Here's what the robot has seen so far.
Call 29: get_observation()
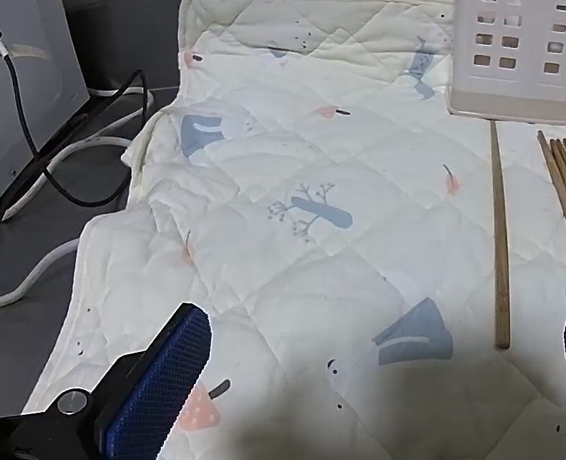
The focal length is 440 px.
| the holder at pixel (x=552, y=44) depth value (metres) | 0.285 |
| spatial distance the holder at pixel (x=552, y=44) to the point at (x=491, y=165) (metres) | 0.120 |
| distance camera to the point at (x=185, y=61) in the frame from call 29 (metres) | 0.456 |
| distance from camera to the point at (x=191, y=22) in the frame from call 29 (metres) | 0.433 |
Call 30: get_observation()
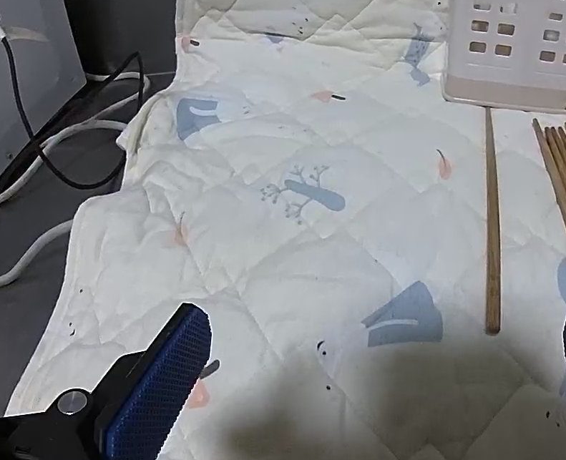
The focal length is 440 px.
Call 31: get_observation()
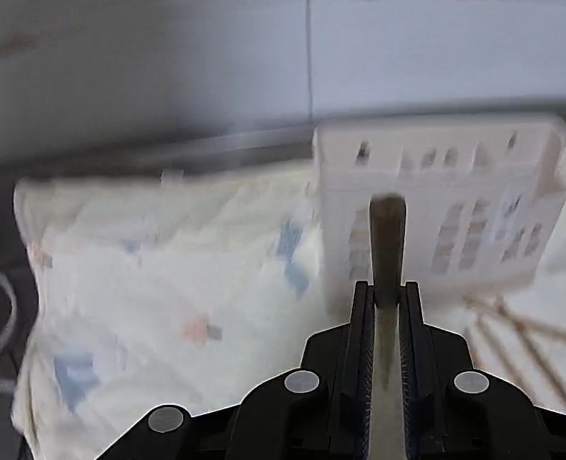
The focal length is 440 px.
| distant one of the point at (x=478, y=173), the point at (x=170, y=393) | point at (x=170, y=393) |
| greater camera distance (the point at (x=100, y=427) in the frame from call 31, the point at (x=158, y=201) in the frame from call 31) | point at (x=158, y=201) in the frame from call 31 |
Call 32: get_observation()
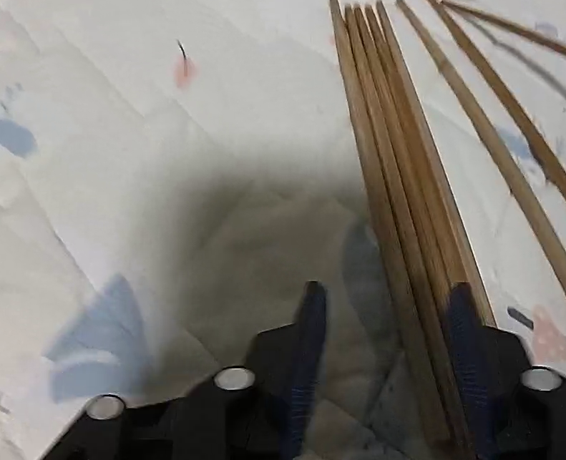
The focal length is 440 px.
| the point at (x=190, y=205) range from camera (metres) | 0.166 |
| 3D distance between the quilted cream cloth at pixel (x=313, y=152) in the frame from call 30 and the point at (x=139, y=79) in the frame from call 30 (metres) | 0.287 |
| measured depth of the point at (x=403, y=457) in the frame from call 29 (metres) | 0.173 |
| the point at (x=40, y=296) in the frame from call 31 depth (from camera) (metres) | 0.384 |
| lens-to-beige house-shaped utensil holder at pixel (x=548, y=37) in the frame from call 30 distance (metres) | 0.286 |
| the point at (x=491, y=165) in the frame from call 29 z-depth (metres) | 0.304 |
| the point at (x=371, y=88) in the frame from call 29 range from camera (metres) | 0.414 |
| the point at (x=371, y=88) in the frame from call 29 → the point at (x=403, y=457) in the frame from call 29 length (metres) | 0.345 |
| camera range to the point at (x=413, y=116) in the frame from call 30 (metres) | 0.353 |
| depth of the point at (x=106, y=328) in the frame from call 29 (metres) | 0.251 |
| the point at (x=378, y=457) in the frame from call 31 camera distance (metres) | 0.273 |
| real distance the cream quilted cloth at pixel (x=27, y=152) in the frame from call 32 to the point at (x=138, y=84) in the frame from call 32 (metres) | 0.062 |
